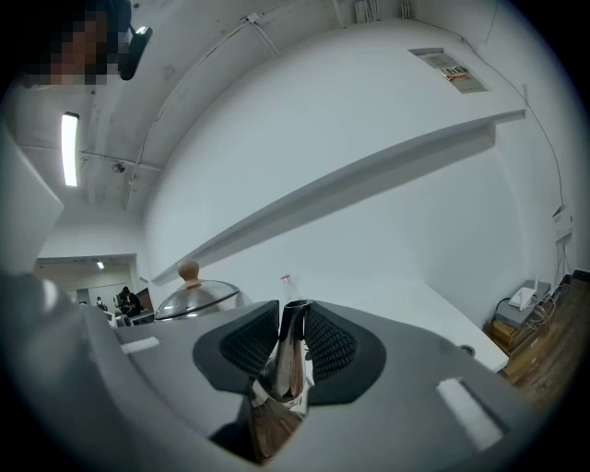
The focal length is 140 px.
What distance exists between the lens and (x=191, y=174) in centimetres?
117.1

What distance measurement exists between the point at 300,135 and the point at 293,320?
2.896ft

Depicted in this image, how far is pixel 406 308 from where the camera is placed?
2.016ft

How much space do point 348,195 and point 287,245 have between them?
491 millimetres

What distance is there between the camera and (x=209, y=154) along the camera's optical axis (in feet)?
3.432

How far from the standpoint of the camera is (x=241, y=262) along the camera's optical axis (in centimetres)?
107.0

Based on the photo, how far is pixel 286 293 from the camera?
0.908 meters

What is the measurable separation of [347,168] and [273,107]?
0.727 meters

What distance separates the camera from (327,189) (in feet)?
2.634

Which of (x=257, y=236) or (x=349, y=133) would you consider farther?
(x=257, y=236)

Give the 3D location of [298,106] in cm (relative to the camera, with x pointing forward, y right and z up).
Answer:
(70.6, 1.8, 82.7)

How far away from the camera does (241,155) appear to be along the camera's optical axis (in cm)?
87.8

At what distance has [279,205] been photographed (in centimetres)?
84.1

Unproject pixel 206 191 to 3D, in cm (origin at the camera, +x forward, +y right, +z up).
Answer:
(102.9, -74.3, 36.8)

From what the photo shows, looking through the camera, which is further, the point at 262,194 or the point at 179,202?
the point at 179,202

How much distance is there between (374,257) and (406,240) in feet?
0.646
